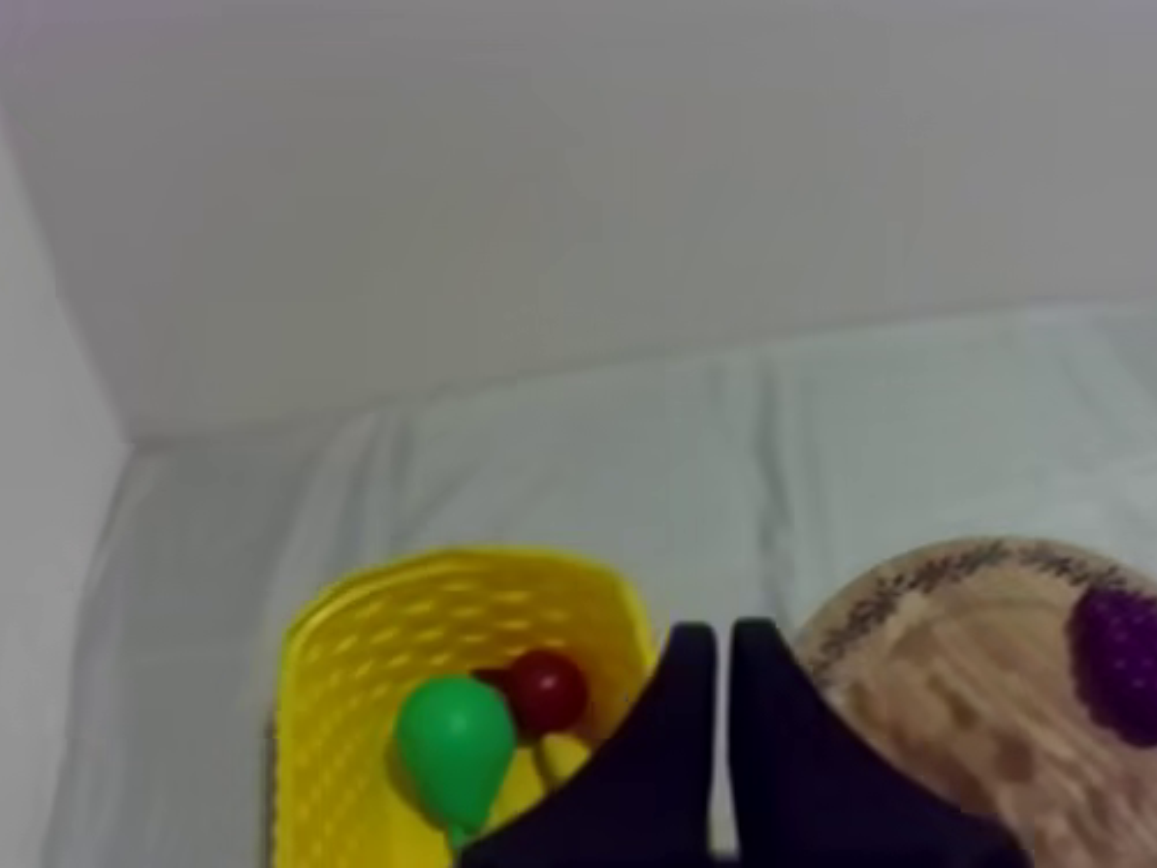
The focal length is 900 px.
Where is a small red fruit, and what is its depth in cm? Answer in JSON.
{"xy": [546, 689], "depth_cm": 48.3}
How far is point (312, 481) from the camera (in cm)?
66.3
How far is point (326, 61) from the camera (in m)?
0.546
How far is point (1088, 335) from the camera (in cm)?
77.2
